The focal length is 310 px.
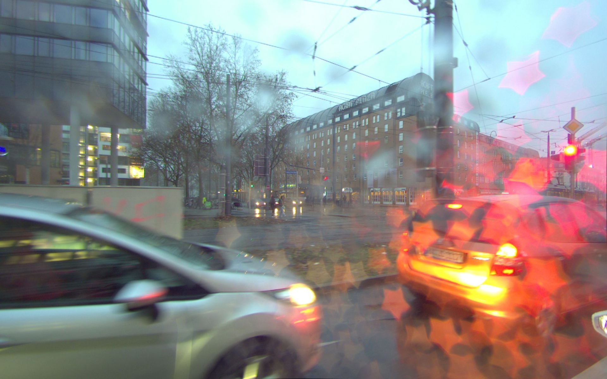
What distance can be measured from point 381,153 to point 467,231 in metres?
74.8

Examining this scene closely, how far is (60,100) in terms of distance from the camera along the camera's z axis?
29714mm

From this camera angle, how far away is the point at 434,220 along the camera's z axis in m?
4.09

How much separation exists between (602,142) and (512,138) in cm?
258

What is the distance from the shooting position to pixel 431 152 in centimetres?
708

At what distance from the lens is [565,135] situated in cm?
1121

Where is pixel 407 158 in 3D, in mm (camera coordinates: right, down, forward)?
(2410, -756, 7368)

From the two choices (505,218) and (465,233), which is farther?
(465,233)

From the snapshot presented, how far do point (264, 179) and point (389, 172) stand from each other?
37.3 meters

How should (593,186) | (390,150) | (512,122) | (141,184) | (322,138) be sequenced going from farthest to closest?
(390,150)
(322,138)
(512,122)
(593,186)
(141,184)

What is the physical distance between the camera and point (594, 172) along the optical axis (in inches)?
422

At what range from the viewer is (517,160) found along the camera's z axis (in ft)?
39.5

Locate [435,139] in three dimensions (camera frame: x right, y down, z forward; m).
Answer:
(3.02, -1.16, 7.23)

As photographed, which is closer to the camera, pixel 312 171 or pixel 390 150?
pixel 312 171

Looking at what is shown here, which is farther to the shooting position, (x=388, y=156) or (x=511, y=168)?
(x=388, y=156)

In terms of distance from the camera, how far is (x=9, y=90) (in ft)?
92.3

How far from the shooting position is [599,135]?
10619 millimetres

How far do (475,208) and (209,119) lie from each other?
32.2 meters

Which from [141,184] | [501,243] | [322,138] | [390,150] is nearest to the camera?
[501,243]

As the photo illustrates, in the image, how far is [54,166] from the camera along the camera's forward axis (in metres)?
59.1

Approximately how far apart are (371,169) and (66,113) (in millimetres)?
57214

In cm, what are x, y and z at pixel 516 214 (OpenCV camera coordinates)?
(216, 22, 320)

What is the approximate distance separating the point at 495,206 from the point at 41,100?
38725mm
